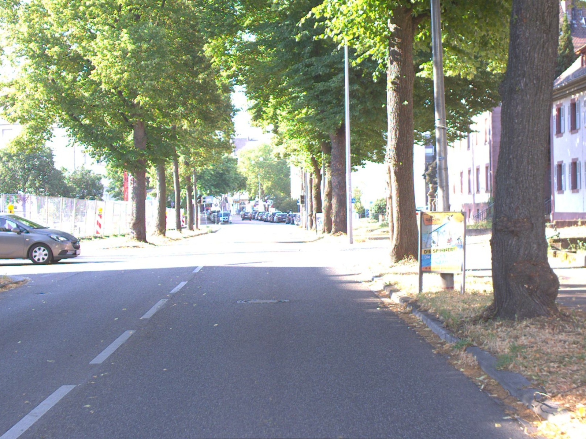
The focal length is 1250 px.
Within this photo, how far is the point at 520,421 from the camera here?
8591 mm

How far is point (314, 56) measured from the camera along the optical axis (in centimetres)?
4877

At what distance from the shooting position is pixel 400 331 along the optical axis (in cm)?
1446

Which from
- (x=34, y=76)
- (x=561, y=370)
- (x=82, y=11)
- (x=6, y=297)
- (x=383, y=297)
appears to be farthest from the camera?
(x=34, y=76)

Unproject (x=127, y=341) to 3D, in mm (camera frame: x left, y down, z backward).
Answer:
(1819, 1332, -13788)

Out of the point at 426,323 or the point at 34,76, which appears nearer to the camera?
the point at 426,323

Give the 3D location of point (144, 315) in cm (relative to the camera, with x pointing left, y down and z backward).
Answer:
(199, 128, -1678)

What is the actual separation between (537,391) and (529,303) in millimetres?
3354

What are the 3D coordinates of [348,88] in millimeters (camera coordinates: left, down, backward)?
(-2080, -4923, -47505)

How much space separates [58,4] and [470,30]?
2669cm

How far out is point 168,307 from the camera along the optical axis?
58.9ft

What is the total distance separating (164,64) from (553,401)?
39.2 m

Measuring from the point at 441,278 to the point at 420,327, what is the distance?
667 cm

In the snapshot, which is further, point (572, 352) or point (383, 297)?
point (383, 297)

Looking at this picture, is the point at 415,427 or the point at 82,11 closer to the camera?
the point at 415,427

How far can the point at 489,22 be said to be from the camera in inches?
973

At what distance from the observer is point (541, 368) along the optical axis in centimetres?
1013

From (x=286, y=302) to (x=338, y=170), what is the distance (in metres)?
41.0

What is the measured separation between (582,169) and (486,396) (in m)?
54.6

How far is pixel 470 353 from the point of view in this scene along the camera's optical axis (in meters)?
11.8

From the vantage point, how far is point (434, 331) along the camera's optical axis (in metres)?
14.3

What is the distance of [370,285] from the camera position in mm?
22023

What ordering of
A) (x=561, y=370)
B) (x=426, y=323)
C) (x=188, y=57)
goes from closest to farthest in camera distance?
(x=561, y=370), (x=426, y=323), (x=188, y=57)
